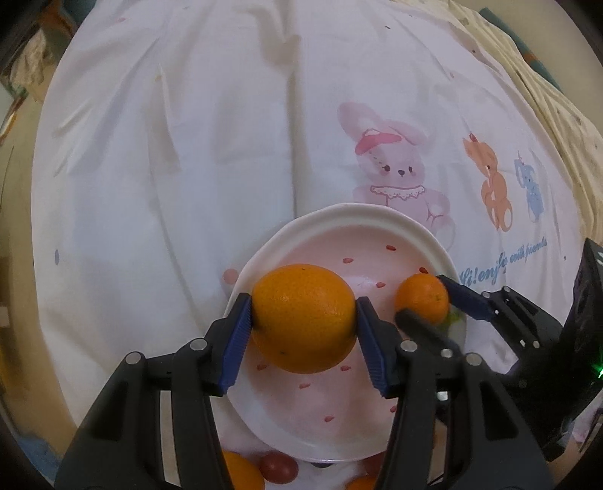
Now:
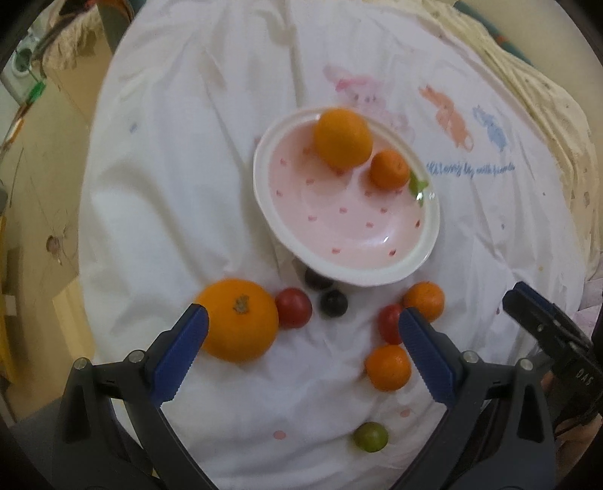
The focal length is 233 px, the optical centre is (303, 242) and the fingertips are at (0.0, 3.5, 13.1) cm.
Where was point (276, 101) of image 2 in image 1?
[262, 182]
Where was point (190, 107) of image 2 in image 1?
[126, 205]
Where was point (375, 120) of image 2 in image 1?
[405, 218]
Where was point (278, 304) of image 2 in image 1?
[261, 467]
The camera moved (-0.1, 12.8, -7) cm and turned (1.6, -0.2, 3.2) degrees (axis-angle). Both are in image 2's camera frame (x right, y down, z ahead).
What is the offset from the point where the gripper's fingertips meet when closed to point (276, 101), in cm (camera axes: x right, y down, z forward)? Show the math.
Match in image 1: (262, 182)
Lens distortion: too large to triangulate
Depth: about 23.0 cm
Right of the camera: about -3.0 cm
Down from the camera: about -16.1 cm
Offset = (right, down, depth) - fingertips = (-3.0, -16.1, 23.0) - (0.0, 3.5, 13.1) = (-3.0, -19.6, 9.9) cm
Between the fingers? no
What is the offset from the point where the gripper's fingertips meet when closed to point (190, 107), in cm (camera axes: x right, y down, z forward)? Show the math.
Match in image 1: (126, 205)
Lens distortion: too large to triangulate
Depth: about 19.6 cm
Right of the camera: about -11.9 cm
Down from the camera: about -14.3 cm
Offset = (right, down, depth) - fingertips = (-11.9, -14.3, 19.6) - (0.0, 3.5, 13.1) = (-11.9, -17.8, 6.5) cm
Between the fingers? no
